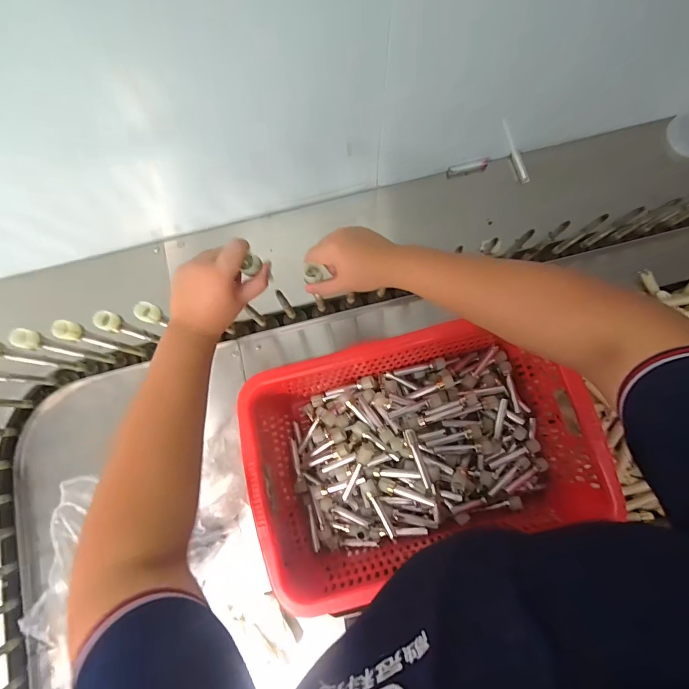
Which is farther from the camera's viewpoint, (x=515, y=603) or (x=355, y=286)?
(x=355, y=286)

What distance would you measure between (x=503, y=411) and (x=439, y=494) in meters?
0.181

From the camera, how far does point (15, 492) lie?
603mm

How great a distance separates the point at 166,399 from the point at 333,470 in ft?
1.255

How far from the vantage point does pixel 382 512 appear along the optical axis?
0.636 meters

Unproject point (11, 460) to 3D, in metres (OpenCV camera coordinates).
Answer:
(-0.530, 0.184, 0.612)

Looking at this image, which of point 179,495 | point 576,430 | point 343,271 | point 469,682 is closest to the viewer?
point 469,682

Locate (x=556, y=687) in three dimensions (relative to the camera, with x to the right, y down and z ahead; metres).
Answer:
(0.100, 0.161, 0.180)

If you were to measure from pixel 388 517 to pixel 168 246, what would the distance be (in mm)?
608

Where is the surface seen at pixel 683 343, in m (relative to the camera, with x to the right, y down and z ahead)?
(0.265, -0.001, 0.301)

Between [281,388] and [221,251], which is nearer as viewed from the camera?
[221,251]

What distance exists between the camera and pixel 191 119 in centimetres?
76.6

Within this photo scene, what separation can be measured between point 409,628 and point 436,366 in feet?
1.580

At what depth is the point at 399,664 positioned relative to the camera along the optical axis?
238 mm

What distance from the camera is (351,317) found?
69.5cm

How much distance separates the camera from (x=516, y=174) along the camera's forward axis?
2.254ft

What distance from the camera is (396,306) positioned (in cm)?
70.7

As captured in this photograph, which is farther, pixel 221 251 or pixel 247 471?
pixel 247 471

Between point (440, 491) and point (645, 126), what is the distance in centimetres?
76.1

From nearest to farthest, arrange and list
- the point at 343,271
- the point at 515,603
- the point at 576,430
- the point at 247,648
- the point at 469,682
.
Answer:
1. the point at 469,682
2. the point at 515,603
3. the point at 343,271
4. the point at 576,430
5. the point at 247,648

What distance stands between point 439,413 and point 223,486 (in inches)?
14.59

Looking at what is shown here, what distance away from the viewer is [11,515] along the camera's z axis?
59.6 cm

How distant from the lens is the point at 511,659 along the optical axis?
0.663ft
